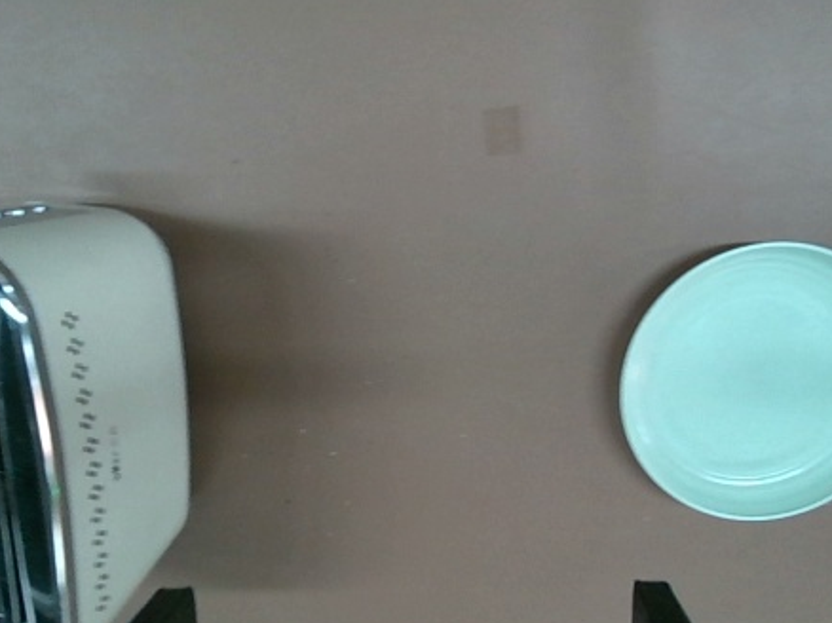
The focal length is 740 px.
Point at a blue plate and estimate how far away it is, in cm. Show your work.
Location: (770, 373)
Edges: (768, 244), (768, 519)
Size in the image = 519 − 244 = 275 px
Actual size ≈ 19.8 cm
Depth = focal length × actual size / size in the image = 740 × 19.8 / 275 = 53.3 cm
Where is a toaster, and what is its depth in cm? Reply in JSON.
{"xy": [23, 428], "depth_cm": 33.7}
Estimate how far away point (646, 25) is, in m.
0.469
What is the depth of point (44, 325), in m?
0.341
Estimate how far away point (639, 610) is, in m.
0.145
